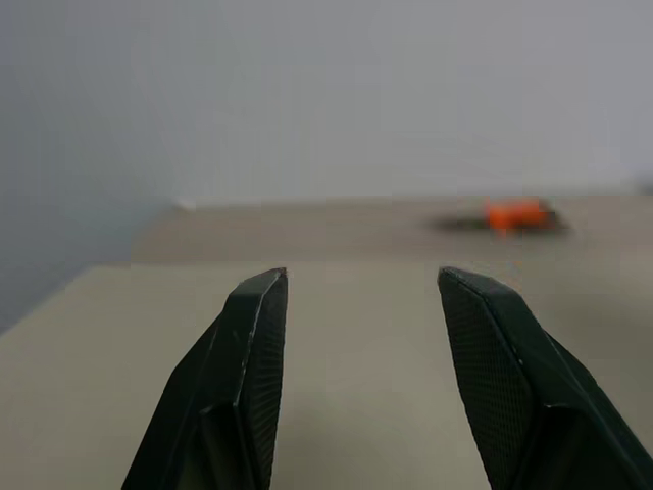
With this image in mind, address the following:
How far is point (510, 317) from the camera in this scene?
0.230ft

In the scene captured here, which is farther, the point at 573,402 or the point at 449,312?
the point at 449,312

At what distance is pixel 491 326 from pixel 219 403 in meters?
0.047

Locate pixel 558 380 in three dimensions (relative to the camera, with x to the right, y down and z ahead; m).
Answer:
(0.035, 0.020, 0.060)

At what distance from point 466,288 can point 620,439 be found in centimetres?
3.6

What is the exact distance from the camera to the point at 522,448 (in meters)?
0.062

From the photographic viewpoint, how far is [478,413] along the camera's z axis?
0.254ft

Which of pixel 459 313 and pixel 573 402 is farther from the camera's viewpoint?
pixel 459 313

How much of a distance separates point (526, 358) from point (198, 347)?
0.176 feet

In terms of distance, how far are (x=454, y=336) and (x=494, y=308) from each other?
22 millimetres

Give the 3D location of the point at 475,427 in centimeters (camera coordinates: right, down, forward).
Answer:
(3.0, 3.6, 7.9)

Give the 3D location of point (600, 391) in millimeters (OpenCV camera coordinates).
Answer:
(42, 22, 61)

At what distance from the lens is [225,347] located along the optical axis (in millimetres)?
66

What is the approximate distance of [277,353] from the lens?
0.083m

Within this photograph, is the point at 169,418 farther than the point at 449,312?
No

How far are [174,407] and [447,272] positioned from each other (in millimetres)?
68

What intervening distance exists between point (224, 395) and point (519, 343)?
0.047 m

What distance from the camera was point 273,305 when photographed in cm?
8.4

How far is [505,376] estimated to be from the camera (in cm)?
6.6

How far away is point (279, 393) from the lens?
0.082 metres

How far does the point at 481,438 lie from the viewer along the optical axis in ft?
0.251
